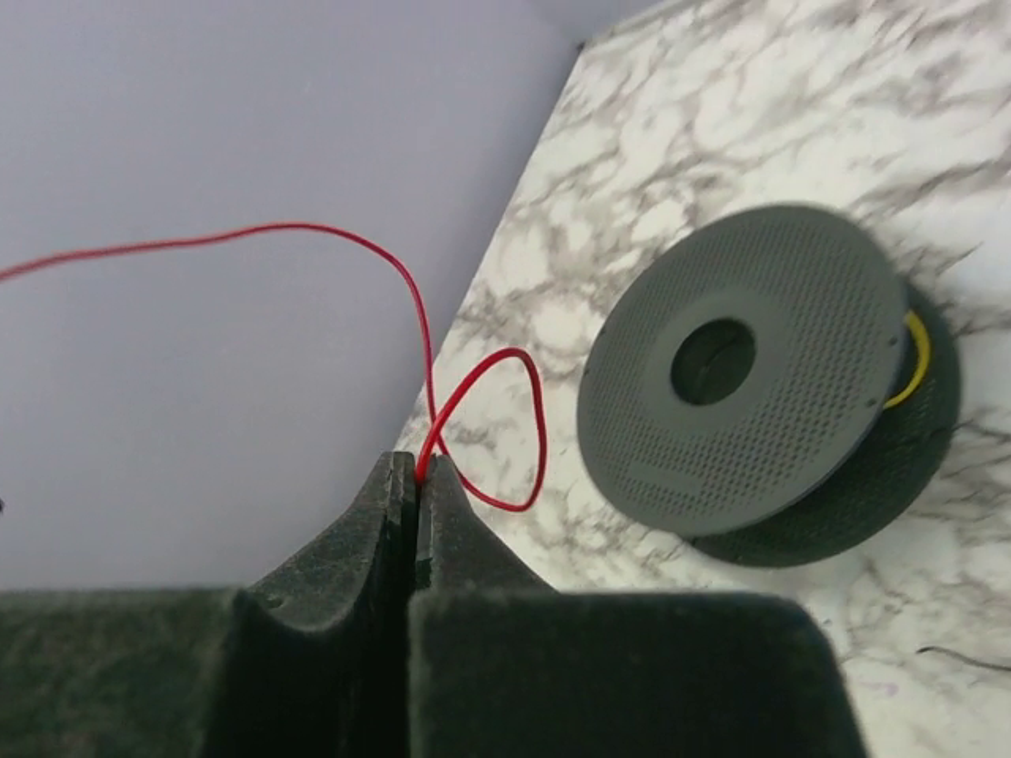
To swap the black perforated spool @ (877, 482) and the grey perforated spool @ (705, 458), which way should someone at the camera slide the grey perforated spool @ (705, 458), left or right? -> right
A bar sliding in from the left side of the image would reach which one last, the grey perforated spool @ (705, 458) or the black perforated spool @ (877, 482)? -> the black perforated spool
